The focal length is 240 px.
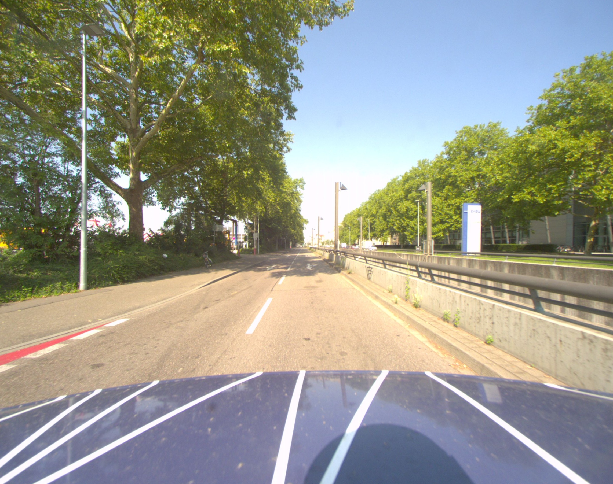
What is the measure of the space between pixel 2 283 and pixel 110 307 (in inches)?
112

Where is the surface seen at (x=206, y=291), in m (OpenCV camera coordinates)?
(-3.90, 1.93, 9.43)

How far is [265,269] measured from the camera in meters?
17.4

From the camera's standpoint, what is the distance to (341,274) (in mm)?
12958

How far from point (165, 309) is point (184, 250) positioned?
33.7 ft

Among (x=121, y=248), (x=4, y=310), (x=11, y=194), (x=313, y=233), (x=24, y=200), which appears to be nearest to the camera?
(x=4, y=310)

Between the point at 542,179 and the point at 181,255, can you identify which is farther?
the point at 542,179

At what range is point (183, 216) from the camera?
17088mm

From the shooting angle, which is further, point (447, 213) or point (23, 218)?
point (447, 213)

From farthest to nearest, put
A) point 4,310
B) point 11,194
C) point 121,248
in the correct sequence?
point 121,248 > point 11,194 > point 4,310

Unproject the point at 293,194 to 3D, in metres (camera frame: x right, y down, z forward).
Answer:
(-2.27, -8.58, 44.02)

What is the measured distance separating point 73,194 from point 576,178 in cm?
3050

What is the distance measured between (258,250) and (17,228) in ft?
110

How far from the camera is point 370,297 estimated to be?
7.29 m

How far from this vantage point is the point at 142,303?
7.39m

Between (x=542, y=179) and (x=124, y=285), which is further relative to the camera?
(x=542, y=179)

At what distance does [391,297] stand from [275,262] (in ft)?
60.7

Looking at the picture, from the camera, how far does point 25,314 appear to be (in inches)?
231

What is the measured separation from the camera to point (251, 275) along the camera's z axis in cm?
1409

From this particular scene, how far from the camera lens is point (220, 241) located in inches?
886

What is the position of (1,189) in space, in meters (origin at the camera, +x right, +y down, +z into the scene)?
(-9.32, -1.58, 7.38)

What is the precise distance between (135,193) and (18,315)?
301 inches

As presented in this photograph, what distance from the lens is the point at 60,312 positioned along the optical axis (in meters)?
6.13
